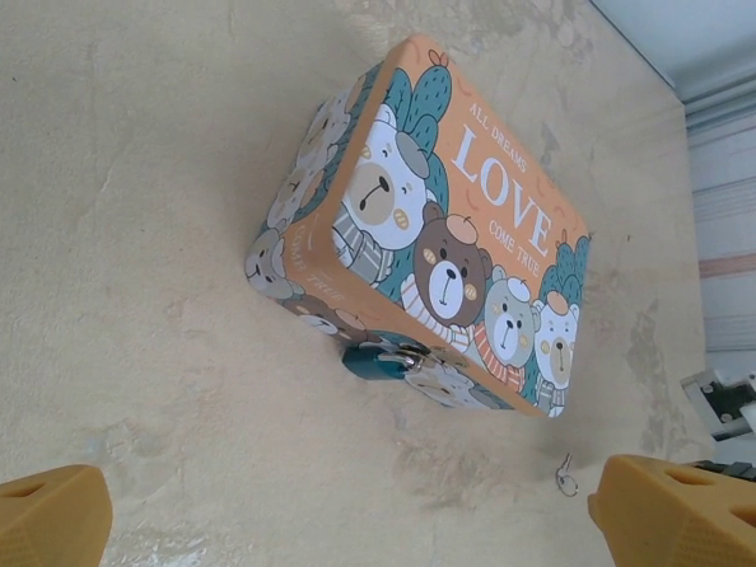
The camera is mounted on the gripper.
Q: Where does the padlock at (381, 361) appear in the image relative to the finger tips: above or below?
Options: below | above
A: above
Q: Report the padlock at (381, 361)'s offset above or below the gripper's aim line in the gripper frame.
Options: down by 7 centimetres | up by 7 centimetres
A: down by 7 centimetres
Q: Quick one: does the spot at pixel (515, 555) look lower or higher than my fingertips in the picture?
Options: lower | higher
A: lower
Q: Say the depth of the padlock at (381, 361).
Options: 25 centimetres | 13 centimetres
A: 25 centimetres
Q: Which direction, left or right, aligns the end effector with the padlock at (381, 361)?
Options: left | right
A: right
